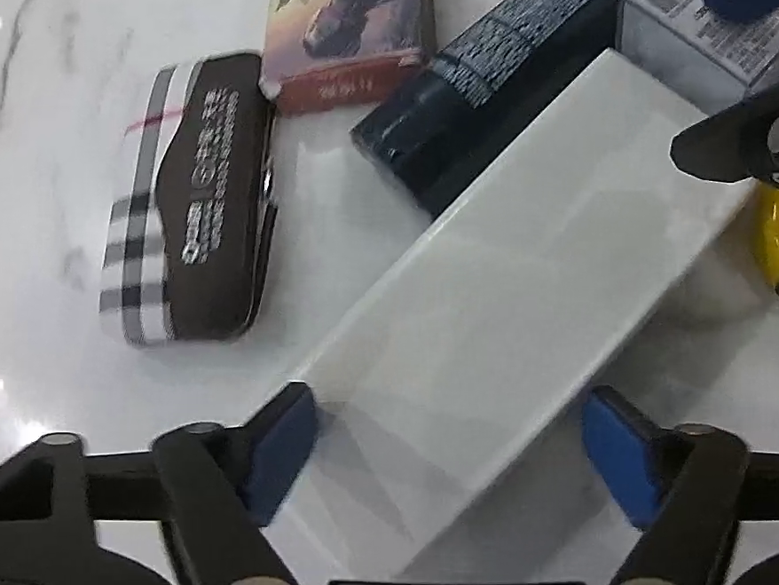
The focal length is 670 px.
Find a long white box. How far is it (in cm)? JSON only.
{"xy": [499, 256], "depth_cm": 15.8}
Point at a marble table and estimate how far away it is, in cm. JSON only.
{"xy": [55, 25], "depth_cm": 28.8}
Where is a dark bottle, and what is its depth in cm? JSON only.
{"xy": [525, 43], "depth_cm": 18.7}
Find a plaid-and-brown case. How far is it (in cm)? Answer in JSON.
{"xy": [188, 202], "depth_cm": 20.3}
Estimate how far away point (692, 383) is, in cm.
17.6
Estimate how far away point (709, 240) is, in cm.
15.3
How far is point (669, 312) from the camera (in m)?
0.184
